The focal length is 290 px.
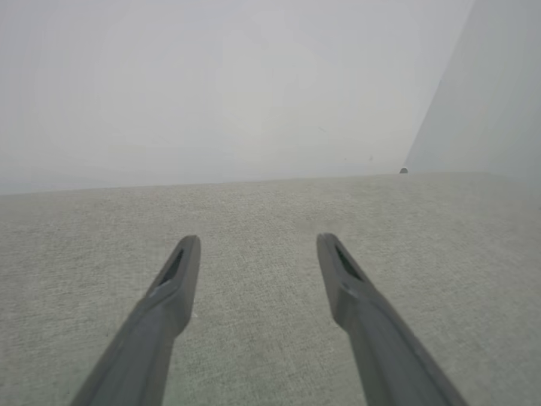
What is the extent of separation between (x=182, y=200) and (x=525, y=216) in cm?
36.0

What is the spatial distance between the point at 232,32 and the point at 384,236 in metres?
0.349

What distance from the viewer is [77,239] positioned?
0.222 metres

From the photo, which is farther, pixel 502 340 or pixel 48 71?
pixel 48 71

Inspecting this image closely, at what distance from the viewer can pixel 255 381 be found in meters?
0.150

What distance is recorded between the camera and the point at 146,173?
1.503 ft

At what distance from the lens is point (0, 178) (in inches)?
14.73

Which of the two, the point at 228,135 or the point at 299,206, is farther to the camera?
the point at 228,135

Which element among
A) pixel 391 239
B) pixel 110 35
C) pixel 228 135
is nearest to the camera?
pixel 391 239

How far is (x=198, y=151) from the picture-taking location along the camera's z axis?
481 mm

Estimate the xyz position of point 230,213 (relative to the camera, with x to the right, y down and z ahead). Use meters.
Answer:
(-0.036, 0.009, 0.267)

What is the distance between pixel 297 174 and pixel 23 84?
1.480ft

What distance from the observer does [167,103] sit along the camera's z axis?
16.64 inches

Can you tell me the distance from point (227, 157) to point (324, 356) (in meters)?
0.396

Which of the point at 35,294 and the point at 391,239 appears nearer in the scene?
the point at 35,294

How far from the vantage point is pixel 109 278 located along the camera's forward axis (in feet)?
0.636

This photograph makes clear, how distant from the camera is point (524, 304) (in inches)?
8.21

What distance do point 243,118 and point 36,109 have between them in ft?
0.944

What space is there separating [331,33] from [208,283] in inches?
17.88

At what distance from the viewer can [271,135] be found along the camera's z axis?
0.526 meters

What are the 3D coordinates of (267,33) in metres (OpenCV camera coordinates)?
(-0.004, -0.254, 0.432)

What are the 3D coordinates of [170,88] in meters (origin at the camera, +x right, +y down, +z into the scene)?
(-0.143, -0.166, 0.414)

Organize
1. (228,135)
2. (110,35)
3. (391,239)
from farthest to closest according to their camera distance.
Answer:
(228,135) > (110,35) > (391,239)
